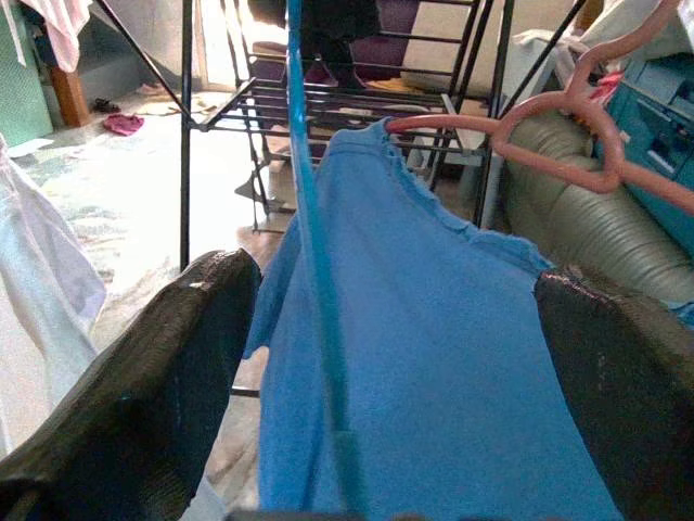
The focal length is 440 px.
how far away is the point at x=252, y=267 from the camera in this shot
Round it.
I'd estimate 10 centimetres.
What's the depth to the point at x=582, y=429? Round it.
8 centimetres.
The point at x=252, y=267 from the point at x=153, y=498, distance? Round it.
Straight line: 5 centimetres.
